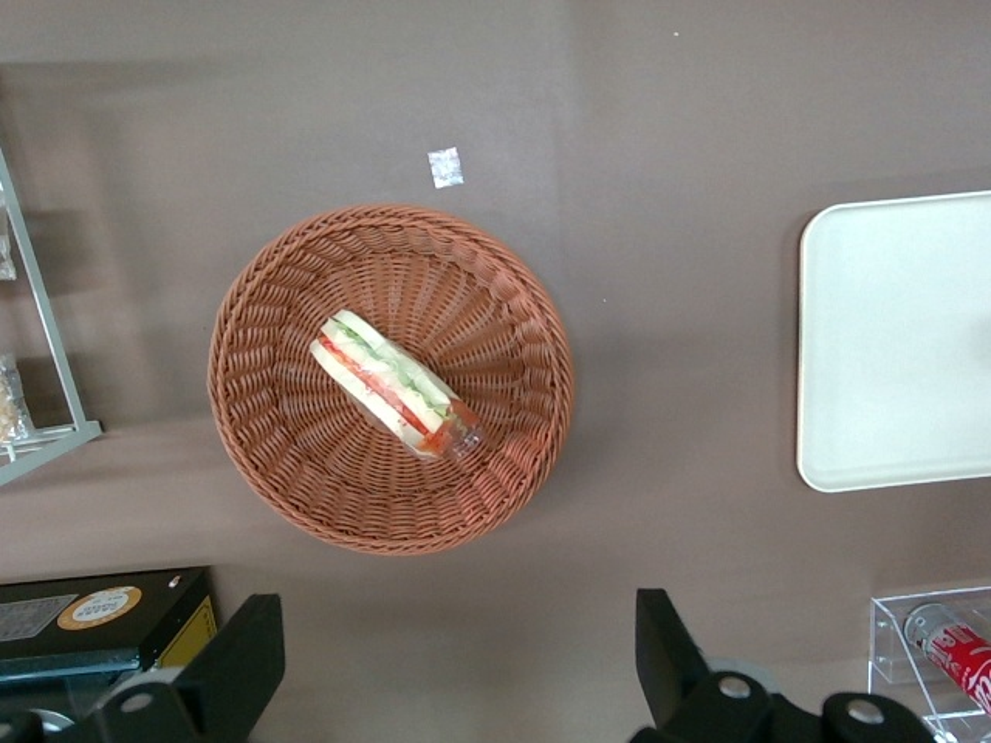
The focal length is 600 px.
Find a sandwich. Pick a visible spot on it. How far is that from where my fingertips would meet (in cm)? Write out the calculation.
Where the fingertips would meet: at (455, 572), depth ≈ 16.3 cm
Sandwich: at (395, 389), depth ≈ 43.8 cm
Ahead = object depth − fingertip depth = 43.8 − 16.3 = 27.5 cm
Right of the fingertips ≈ -6.4 cm
Down from the fingertips ≈ -4.6 cm
Straight-line distance = √(ahead² + right² + down²) = √(27.5² + (-6.4)² + (-4.6)²) = 28.6 cm
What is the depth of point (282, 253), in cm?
45.4
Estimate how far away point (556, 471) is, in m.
0.56
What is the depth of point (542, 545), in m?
0.58
